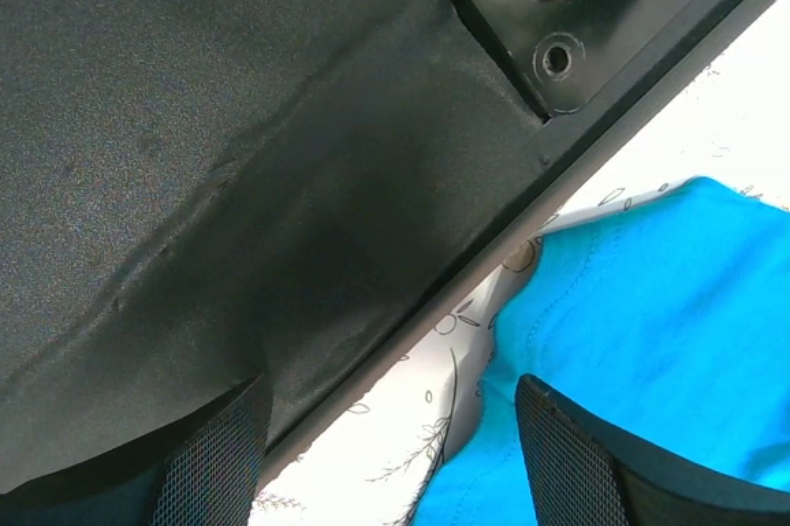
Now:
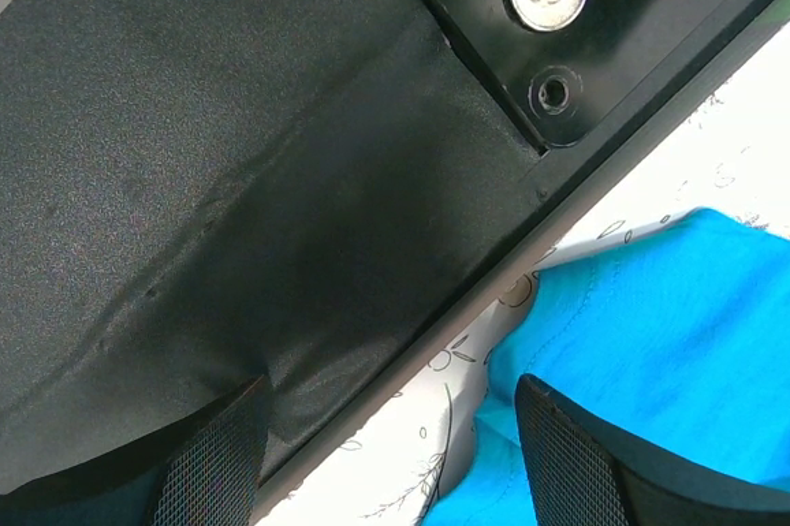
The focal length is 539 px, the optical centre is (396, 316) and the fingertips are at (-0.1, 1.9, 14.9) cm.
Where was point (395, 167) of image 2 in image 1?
[402, 133]
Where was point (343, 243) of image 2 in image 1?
[351, 208]
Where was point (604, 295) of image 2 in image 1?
[605, 259]
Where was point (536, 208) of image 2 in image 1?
[539, 176]
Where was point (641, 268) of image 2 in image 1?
[641, 234]
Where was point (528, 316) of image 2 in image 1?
[531, 280]
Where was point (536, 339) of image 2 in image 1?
[539, 303]
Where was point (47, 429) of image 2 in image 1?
[61, 389]
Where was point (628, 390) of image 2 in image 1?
[627, 357]
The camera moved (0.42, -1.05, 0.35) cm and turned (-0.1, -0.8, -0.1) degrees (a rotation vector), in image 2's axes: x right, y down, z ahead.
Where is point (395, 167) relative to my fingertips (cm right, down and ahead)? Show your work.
In image 1: (402, 133)
Lens distortion: small
With the camera's turn undone = (402, 133) rotated by (0.1, 0.8, 0.1) degrees = (410, 132)
Disparity in y = 132 - 167 = -35 px
Pixels from centre = 132 - 316 = -184 px
Depth = (focal length * move down - pixels from centre * move ahead) / disparity = (539 * (-1.05) - (-184) * 0.35) / (-35) = (-565.95 - (-64.4)) / (-35) = -501.55 / (-35) = 14.3 cm
Right of the camera = (x - centre x) * depth / focal length = (395 - 396) * 14.3 / 539 = 0.0 cm
Down from the camera = (y - centre y) * depth / focal length = (167 - 316) * 14.3 / 539 = -4.0 cm
Offset = (right, down, depth) - fingertips = (0.0, -4.0, 14.3) - (-0.1, 1.9, 14.9) = (0.1, -5.9, -0.6) cm
Between the fingers? no
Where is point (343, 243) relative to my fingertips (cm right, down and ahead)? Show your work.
In image 1: (351, 208)
Lens distortion: small
With the camera's turn undone = (351, 208) rotated by (0.1, 0.8, 0.1) degrees = (359, 207)
Disparity in y = 207 - 243 = -36 px
Pixels from centre = 207 - 316 = -109 px
Depth = (focal length * move down - pixels from centre * move ahead) / disparity = (539 * (-1.05) - (-109) * 0.35) / (-36) = (-565.95 - (-38.15)) / (-36) = -527.8 / (-36) = 14.7 cm
Right of the camera = (x - centre x) * depth / focal length = (343 - 396) * 14.7 / 539 = -1.4 cm
Down from the camera = (y - centre y) * depth / focal length = (243 - 316) * 14.7 / 539 = -2.0 cm
Offset = (right, down, depth) - fingertips = (-1.4, -2.0, 14.7) - (-0.1, 1.9, 14.9) = (-1.3, -3.9, -0.2) cm
Between the fingers? no
